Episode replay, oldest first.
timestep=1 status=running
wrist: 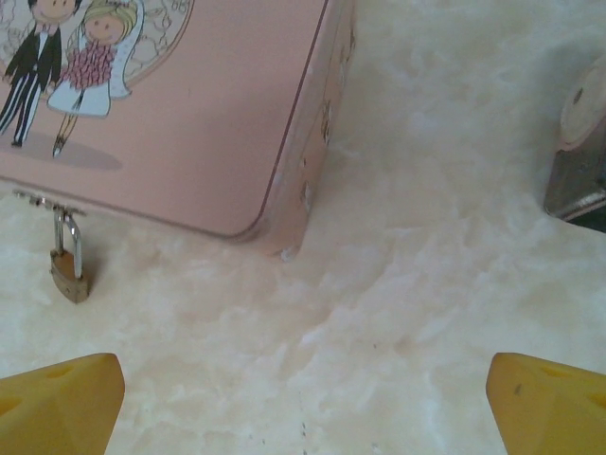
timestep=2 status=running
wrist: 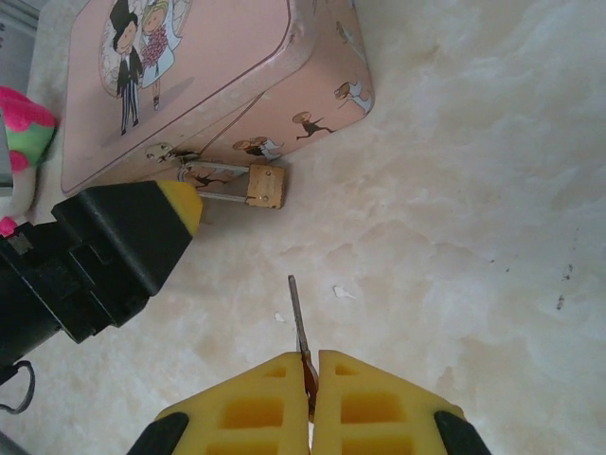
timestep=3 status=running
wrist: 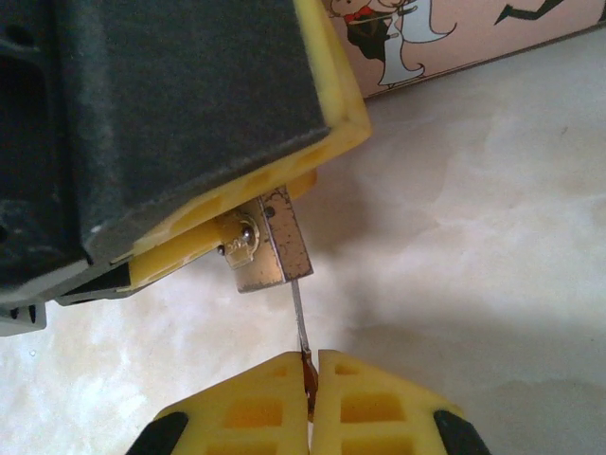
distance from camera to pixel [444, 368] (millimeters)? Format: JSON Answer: {"estimate_mm": 87}
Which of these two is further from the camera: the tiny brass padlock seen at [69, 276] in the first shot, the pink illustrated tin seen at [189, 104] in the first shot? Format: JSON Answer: {"estimate": "tiny brass padlock"}
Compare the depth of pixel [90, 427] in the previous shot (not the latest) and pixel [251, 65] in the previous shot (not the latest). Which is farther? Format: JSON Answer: {"estimate": "pixel [90, 427] in the previous shot (not the latest)"}
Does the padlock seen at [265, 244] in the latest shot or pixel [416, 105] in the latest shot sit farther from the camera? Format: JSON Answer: {"estimate": "pixel [416, 105] in the latest shot"}
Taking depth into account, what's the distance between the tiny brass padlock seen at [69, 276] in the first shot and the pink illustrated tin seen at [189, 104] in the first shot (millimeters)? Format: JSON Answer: {"estimate_mm": 141}
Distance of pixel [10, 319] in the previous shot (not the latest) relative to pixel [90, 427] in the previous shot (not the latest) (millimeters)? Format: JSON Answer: {"estimate_mm": 270}
